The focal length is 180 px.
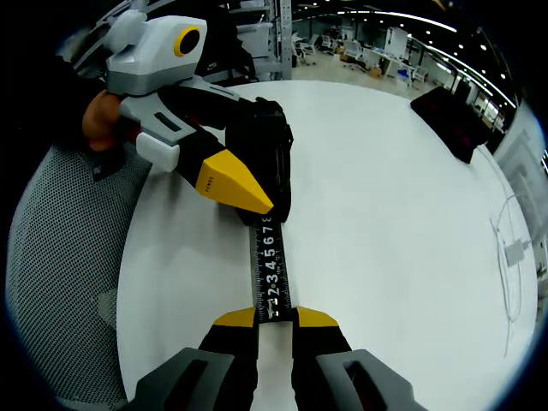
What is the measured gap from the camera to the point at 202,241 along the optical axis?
15.5cm

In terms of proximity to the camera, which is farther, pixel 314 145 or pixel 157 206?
pixel 314 145

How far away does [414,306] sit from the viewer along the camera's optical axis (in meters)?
0.114

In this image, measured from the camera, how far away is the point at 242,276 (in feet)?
0.454

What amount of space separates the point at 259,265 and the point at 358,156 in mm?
178

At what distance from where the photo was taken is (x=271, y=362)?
10.4 centimetres

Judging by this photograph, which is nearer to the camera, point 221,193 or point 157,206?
point 221,193

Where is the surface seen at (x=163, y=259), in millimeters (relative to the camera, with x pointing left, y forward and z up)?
(107, 147, -38)

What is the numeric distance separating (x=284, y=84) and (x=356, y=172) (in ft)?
1.015

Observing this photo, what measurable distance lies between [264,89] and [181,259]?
1.232ft

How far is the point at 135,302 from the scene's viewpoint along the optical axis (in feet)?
0.405

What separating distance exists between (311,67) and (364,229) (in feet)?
12.150

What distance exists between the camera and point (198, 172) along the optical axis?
103 mm

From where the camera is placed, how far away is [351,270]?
137 mm

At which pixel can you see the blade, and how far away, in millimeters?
(271, 266), 118 millimeters

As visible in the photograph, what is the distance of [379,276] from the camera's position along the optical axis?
13.2 centimetres

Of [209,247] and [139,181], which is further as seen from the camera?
[139,181]

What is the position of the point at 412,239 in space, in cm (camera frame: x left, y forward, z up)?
(-13.9, 14.6, -2.1)
